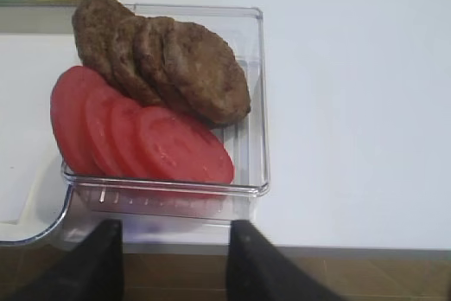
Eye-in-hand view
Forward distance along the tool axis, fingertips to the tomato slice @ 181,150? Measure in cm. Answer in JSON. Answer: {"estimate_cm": 17.5}
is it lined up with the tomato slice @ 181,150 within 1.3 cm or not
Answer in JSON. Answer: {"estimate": false}
